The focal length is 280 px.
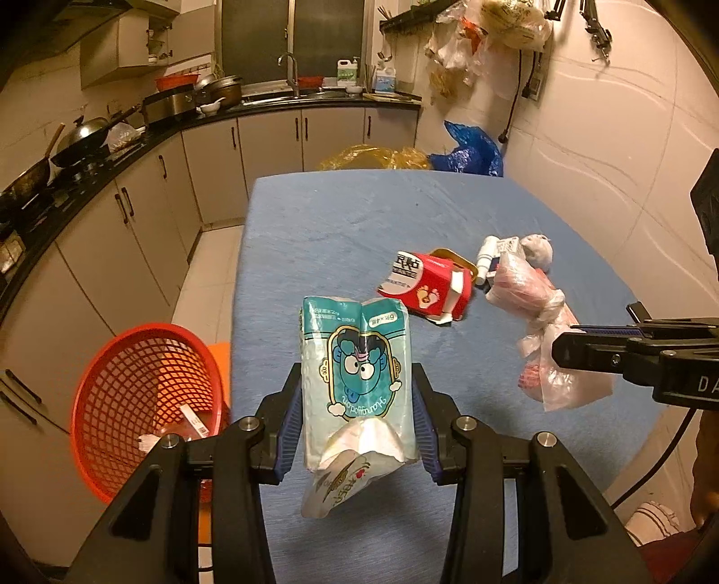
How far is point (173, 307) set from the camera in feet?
3.804

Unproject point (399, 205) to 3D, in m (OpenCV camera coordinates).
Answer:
(0.073, -0.167, 0.472)

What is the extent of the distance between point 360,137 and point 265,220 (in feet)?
4.458

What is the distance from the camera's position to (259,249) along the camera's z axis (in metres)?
0.356

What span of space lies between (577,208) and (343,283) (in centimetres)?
73.3

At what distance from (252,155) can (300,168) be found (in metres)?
0.312

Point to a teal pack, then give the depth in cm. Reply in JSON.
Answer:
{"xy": [357, 382], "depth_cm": 10.7}

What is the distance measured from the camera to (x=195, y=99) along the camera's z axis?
3.668 feet

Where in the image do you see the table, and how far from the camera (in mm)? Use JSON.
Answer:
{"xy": [342, 234], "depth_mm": 392}

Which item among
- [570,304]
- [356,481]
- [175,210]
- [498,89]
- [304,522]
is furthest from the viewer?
[175,210]

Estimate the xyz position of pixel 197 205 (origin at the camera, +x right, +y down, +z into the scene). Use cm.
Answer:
(-105.2, -60.9, 151.7)

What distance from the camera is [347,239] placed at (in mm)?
383

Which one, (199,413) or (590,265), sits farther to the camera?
(590,265)

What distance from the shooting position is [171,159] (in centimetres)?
107.5

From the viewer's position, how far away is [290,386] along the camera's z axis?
0.100 meters

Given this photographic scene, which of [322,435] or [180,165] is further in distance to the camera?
[180,165]

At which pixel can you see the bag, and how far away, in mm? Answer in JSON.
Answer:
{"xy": [539, 315], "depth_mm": 134}

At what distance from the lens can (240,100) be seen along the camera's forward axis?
1427 mm

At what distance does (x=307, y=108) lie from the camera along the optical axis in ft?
4.152

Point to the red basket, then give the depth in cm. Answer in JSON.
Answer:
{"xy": [144, 404], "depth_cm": 26.9}

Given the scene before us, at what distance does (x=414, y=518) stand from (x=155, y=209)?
1.407 m
